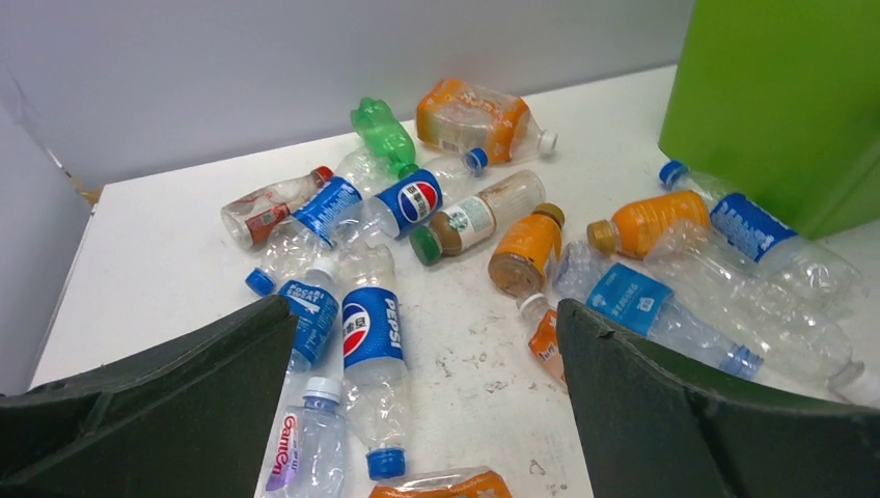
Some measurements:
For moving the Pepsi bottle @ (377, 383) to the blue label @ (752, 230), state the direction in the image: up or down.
Up

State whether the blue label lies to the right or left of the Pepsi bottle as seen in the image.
Right

